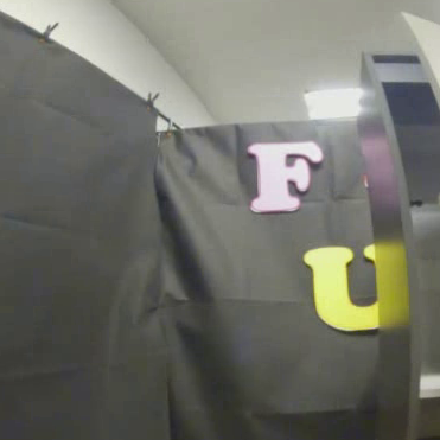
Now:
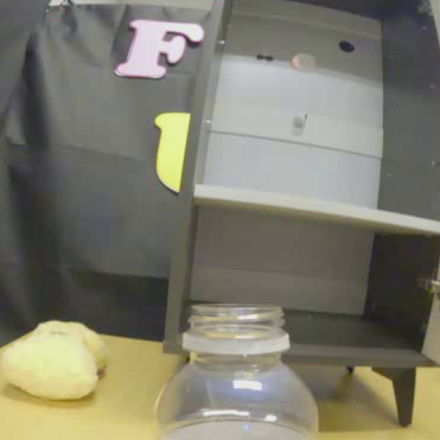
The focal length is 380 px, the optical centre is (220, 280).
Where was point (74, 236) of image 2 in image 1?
[255, 385]
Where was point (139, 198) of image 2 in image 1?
[307, 340]
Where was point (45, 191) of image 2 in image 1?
[218, 343]
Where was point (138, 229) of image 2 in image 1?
[316, 373]
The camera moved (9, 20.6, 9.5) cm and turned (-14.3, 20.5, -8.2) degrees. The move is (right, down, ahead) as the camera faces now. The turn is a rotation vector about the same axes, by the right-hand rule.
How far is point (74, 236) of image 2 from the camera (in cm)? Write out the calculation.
Match in image 1: (255, 385)
Lens distortion: too large to triangulate
Estimated depth: about 104.3 cm
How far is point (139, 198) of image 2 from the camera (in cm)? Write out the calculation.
Match in image 1: (307, 340)
Lens distortion: too large to triangulate
Estimated depth: about 106.7 cm
